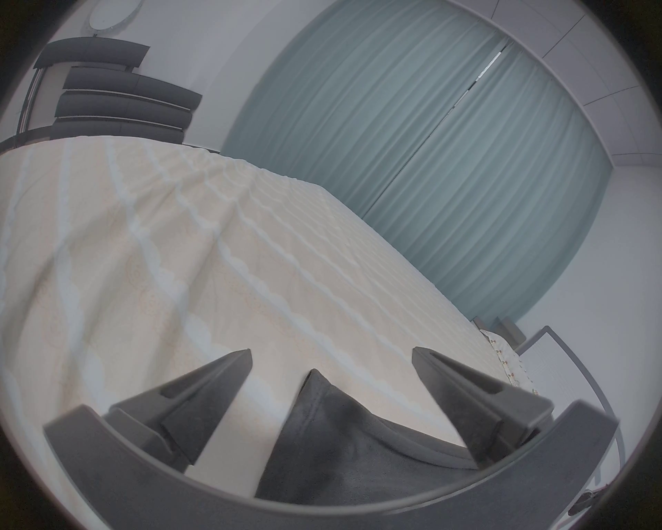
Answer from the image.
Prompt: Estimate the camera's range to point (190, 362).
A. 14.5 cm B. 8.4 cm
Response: B

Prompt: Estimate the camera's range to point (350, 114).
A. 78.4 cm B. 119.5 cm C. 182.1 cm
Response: B

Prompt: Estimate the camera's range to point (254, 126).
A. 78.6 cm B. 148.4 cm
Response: B

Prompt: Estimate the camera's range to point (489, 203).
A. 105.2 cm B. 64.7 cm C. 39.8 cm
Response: A

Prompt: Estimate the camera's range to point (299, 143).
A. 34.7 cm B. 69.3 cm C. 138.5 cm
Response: C

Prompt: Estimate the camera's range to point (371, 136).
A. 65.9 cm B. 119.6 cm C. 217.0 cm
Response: B

